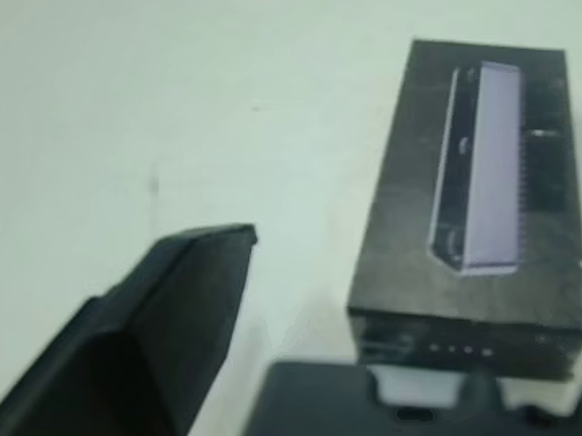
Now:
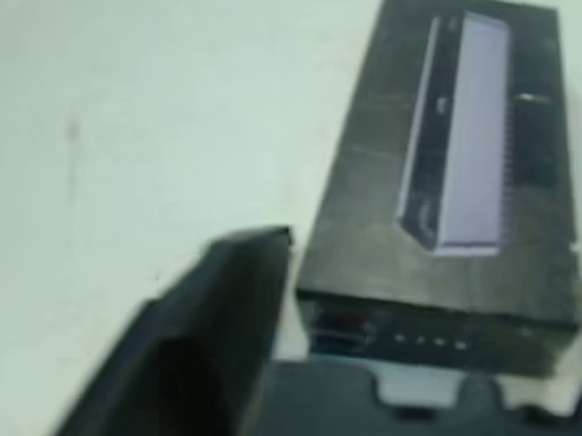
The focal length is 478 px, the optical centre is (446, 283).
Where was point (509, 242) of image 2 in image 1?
[526, 261]
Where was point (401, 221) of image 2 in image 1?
[432, 247]
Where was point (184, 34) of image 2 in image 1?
[239, 94]
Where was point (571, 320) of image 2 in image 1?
[581, 327]
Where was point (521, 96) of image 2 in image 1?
[532, 132]
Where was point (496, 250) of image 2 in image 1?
[515, 268]
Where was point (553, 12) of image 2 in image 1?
[561, 53]
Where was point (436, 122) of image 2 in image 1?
[459, 161]
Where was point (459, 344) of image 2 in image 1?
[486, 351]
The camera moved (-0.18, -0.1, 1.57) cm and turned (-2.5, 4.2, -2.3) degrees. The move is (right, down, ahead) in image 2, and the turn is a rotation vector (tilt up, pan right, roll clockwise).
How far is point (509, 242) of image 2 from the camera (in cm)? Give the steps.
In image 1: (526, 261)
Lens distortion: small
Without the rotation = (526, 261) rotated by (2.5, -4.2, 2.3) degrees = (492, 243)
Parallax in x = 492 - 509 = -17 px
Pixels from centre = 492 - 446 = 46 px
Depth = (focal length * move right - pixels from centre * move ahead) / parallax = (478 * (-0.18) - 46 * 1.57) / (-17) = (-86.04 - 72.22) / (-17) = -158.26 / (-17) = 9.3 cm
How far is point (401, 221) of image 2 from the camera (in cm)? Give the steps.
In image 1: (432, 247)
Lens distortion: small
Without the rotation = (432, 247) rotated by (2.5, -4.2, 2.3) degrees = (399, 224)
Parallax in y = 224 - 221 = 3 px, too small to triangulate
Depth: about 9.3 cm
